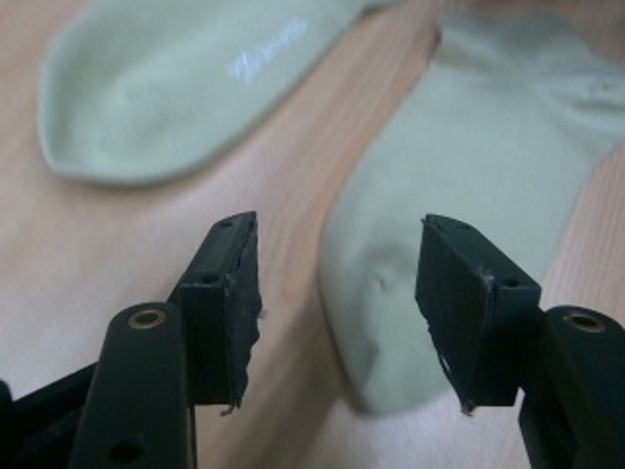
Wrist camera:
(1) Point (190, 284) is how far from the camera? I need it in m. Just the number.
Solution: 0.073
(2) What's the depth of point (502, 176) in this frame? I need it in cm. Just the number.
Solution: 16.6
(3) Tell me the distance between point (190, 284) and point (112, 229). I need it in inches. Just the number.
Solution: 3.1
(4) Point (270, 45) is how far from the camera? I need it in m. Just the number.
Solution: 0.180
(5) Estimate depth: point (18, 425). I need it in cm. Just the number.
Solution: 5.8
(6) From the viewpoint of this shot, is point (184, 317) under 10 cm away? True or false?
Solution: true
